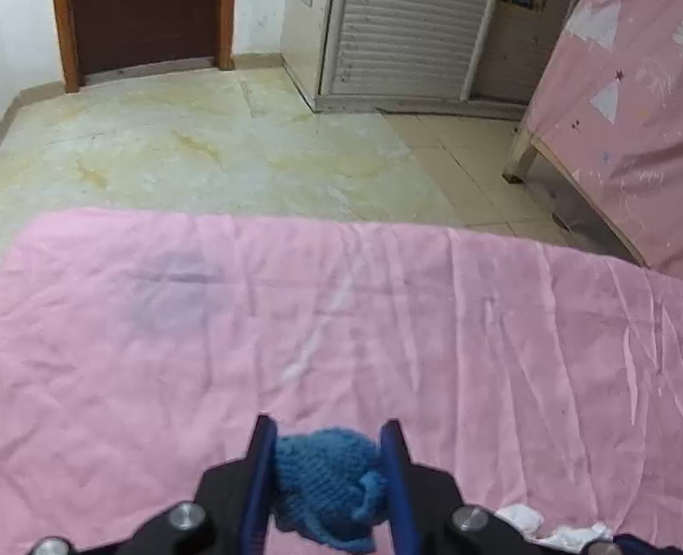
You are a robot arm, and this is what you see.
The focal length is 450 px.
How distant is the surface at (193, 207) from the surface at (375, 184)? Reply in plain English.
The surface at (375, 184) and the surface at (193, 207) sit about 25.5 inches from each other.
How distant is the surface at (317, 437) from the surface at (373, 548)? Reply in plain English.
The surface at (373, 548) and the surface at (317, 437) sit about 1.2 inches from each other.
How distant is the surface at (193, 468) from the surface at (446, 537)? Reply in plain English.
The surface at (446, 537) and the surface at (193, 468) sit about 4.5 inches from each other.
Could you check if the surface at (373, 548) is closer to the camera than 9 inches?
Yes.
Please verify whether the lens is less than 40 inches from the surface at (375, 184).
No.
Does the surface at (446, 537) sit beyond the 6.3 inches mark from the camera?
No.
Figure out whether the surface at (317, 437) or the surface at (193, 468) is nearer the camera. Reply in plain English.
Between the surface at (317, 437) and the surface at (193, 468), the nearer to the camera turns out to be the surface at (317, 437).
